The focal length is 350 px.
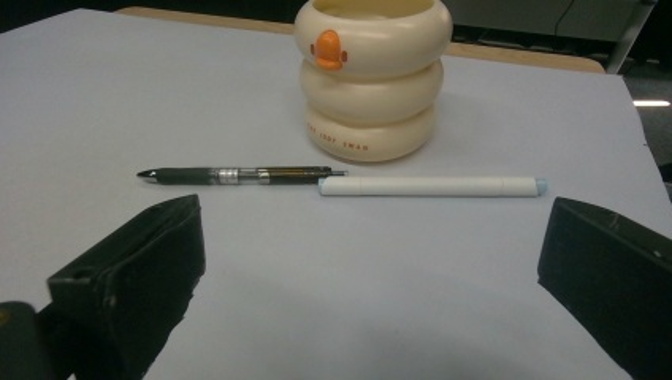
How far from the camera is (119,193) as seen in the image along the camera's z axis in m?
0.243

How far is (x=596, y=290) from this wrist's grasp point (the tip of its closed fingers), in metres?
0.063

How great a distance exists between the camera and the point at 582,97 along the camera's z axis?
31.7 cm

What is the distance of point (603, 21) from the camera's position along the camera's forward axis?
1.342 meters

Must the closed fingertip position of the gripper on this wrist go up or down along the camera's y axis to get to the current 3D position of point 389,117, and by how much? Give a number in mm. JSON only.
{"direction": "up", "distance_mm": 53}

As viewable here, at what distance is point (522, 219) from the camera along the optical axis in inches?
8.36

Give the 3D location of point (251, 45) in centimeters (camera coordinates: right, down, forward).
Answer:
(-10.8, -18.6, 44.2)

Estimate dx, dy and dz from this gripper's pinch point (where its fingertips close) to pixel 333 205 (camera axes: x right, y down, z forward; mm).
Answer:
(-10, 4, 115)

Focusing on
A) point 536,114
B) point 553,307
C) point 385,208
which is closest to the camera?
point 553,307

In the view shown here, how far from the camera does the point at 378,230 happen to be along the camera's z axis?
0.210m

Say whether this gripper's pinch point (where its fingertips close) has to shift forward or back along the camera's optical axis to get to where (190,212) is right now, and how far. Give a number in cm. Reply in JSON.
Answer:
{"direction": "back", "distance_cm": 3.3}

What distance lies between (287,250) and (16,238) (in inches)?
6.87

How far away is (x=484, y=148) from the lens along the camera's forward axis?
0.874ft

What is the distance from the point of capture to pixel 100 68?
406mm

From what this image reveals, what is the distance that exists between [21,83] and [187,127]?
24.4cm

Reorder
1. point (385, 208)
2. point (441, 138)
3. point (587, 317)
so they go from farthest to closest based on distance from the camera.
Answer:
point (441, 138) > point (385, 208) > point (587, 317)

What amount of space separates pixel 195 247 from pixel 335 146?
17.6 cm

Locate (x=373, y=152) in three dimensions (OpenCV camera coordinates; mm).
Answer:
(26, -26, 241)

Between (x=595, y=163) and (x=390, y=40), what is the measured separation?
17.8 centimetres

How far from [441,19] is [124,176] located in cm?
24.6

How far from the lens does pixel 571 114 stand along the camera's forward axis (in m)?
0.296

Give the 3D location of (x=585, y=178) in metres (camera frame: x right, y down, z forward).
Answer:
(0.173, -0.008, 0.237)

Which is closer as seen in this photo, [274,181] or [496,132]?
[274,181]

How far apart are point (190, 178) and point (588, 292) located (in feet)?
0.759

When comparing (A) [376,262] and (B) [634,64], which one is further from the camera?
(B) [634,64]

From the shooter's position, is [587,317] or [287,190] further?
[287,190]

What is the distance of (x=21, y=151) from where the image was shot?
0.287 m
